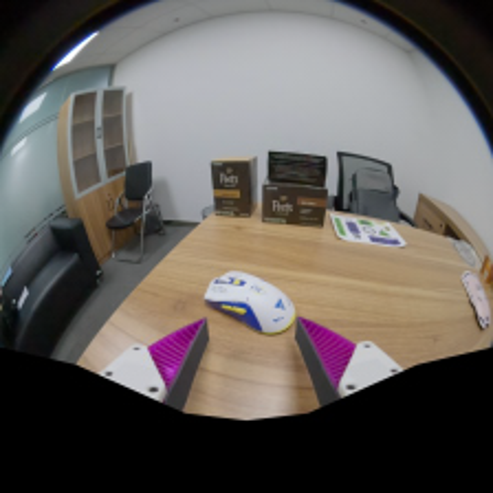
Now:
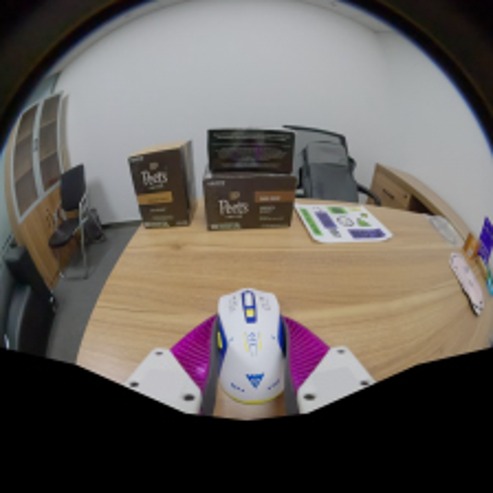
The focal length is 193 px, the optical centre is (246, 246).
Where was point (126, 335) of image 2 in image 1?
[191, 270]
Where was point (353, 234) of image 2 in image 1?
[372, 239]
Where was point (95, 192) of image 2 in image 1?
[160, 190]
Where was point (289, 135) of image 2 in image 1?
[322, 158]
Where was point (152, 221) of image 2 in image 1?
[223, 210]
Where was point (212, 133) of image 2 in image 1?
[271, 153]
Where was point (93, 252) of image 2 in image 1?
[150, 241]
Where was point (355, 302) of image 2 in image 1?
[357, 278]
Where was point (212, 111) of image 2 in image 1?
[275, 132]
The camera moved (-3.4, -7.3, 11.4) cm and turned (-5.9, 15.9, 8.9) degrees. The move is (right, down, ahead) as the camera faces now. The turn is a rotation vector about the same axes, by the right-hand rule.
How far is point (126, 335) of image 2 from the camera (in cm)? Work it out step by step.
Same point in image 1: (191, 270)
Lens distortion: too large to triangulate
Depth by eye ≈ 17.3 cm
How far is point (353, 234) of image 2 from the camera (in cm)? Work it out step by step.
Same point in image 1: (372, 239)
Lens distortion: too large to triangulate
Depth by eye ≈ 33.0 cm
